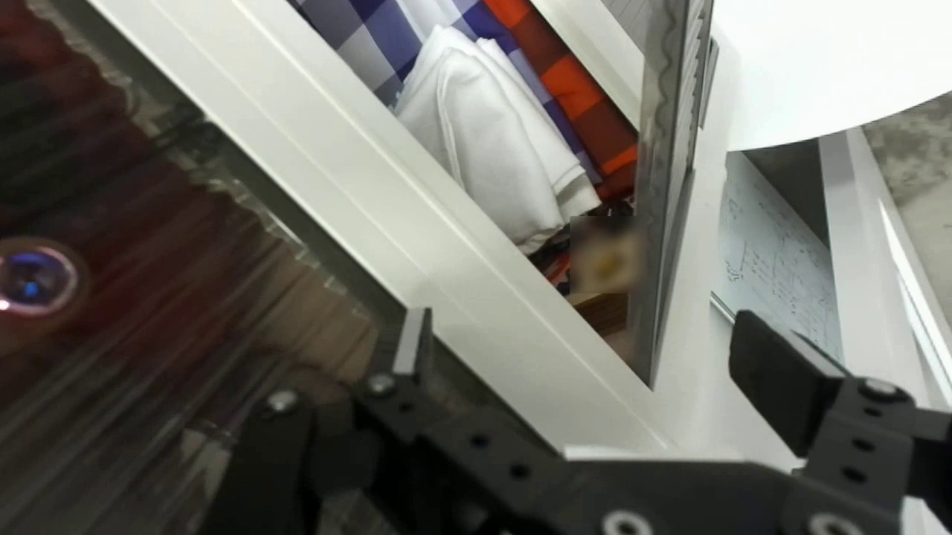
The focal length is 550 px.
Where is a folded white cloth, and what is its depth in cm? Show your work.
Location: (491, 134)
Endpoints: (422, 47), (556, 229)
Size in the image = sqrt((556 - 422)^2 + (229 - 47)^2) = 226 px
True size ≈ 16.5 cm
Depth = focal length * true size / size in the image = 550 * 16.5 / 226 = 40.2 cm
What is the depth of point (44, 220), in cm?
12.6
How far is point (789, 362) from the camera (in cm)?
13.3
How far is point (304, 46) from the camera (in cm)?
19.1
